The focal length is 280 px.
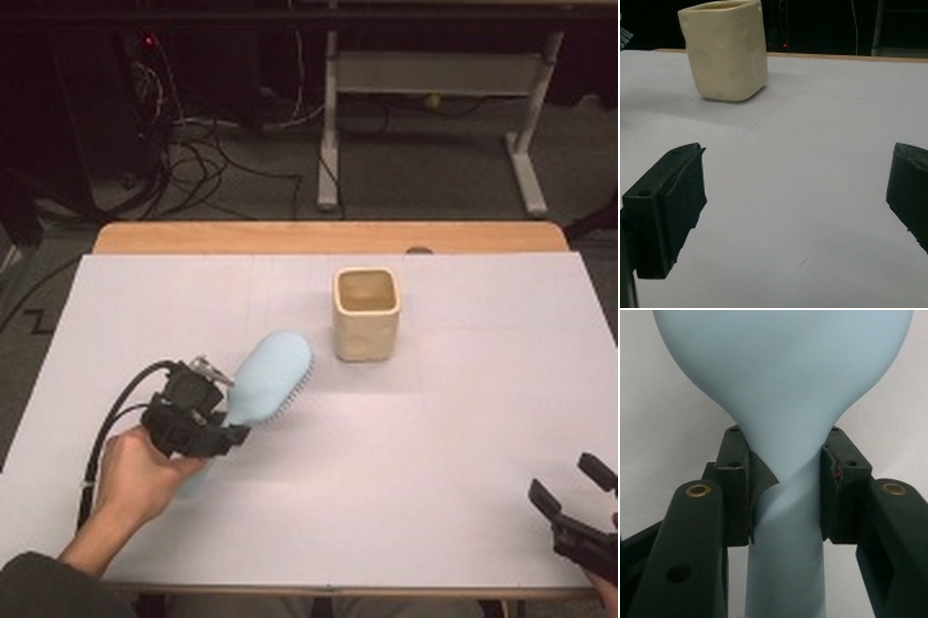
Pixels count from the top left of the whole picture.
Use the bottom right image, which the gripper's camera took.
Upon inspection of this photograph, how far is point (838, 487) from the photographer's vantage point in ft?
0.244

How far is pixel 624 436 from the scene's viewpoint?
0.483ft

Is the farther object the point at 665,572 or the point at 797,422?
the point at 797,422

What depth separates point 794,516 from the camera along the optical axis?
8.6cm

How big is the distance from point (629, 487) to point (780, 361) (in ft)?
0.369

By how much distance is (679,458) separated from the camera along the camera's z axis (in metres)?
0.149

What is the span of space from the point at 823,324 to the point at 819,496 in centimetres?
4.8

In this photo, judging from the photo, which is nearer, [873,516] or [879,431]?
[873,516]

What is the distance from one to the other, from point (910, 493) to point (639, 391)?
0.143 meters

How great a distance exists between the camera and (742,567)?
0.468 feet

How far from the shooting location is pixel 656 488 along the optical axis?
145 mm

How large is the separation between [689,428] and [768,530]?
8.9cm

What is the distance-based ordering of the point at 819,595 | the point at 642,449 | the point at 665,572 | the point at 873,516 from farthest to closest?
the point at 642,449 → the point at 819,595 → the point at 873,516 → the point at 665,572

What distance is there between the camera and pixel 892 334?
0.071 m

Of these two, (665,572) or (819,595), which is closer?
(665,572)

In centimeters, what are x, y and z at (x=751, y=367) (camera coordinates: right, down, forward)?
(-0.5, -2.4, 7.0)

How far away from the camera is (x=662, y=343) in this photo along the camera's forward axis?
159mm

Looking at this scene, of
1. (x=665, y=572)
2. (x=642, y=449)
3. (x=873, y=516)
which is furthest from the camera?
(x=642, y=449)

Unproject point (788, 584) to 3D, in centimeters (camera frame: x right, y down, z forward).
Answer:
(0.4, 3.7, 8.6)

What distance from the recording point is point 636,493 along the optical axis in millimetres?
143

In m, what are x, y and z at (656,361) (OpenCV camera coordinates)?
(-0.066, -0.058, 0.157)

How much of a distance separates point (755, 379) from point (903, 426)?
0.429 ft

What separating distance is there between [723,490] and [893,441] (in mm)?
129
